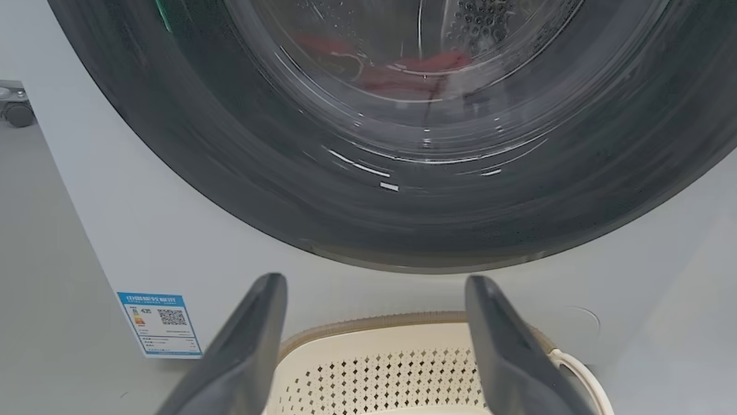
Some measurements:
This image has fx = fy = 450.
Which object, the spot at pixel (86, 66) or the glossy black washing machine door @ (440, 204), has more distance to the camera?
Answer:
The glossy black washing machine door @ (440, 204).
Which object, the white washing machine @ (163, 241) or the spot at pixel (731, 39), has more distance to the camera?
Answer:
The white washing machine @ (163, 241).
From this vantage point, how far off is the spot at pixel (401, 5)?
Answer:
It's 36.1 cm away.
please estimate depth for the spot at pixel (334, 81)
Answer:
Close to 36.9 cm.
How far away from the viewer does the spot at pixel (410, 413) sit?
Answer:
47.9 cm, roughly.
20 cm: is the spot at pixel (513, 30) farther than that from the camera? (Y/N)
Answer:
Y.
